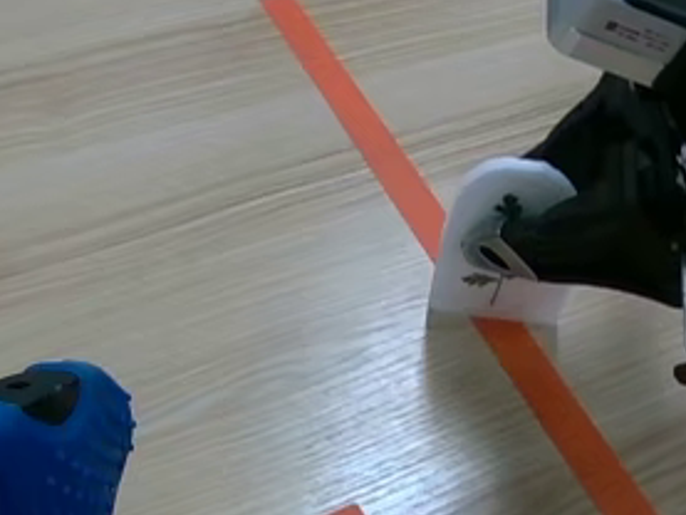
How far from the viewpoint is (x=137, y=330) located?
41.2 centimetres

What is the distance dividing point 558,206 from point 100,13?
323mm

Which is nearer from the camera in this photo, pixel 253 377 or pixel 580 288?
pixel 253 377

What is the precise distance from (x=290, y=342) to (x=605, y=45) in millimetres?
184

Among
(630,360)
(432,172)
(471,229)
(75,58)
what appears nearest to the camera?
(471,229)

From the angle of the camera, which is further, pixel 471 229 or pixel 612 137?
pixel 471 229

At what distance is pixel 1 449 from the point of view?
93 millimetres

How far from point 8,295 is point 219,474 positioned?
130mm

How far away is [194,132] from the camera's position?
498 mm

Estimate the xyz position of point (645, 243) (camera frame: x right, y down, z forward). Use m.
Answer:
(0.098, -0.004, 0.313)

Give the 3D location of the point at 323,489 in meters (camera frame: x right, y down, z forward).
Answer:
(-0.007, 0.088, 0.363)

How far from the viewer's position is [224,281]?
0.433 metres

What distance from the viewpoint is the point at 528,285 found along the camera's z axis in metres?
0.401

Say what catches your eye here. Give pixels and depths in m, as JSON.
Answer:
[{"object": "white leaf disc", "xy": [461, 285], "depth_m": 0.402}]

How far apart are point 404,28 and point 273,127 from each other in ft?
0.367

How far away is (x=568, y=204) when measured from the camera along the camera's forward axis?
0.342 m

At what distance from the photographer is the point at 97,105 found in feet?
1.673

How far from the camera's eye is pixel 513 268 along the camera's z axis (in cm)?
37.9
